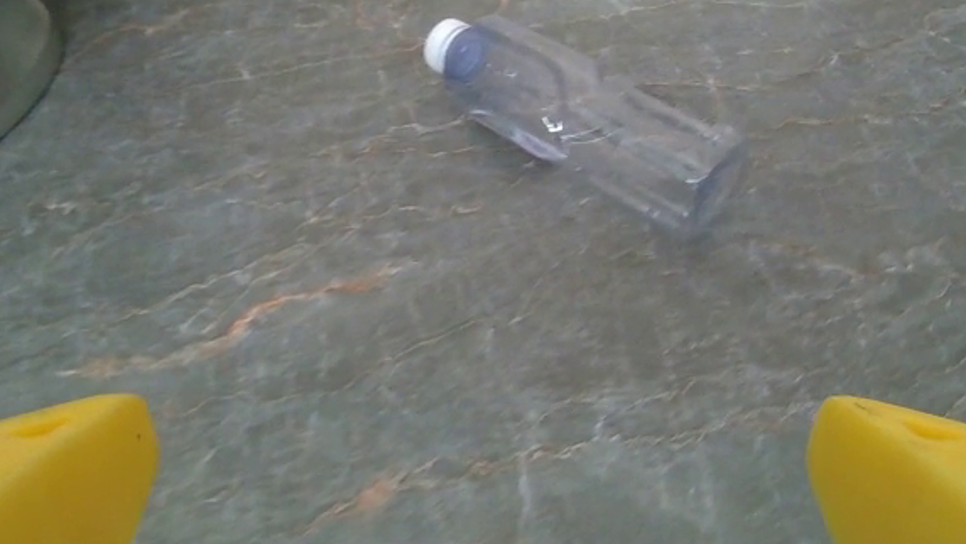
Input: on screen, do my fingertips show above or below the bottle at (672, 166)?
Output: below
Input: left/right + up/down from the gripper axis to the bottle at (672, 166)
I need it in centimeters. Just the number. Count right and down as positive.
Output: (+8.3, +4.7)
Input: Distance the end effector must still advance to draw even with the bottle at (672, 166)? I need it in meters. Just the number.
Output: 0.190
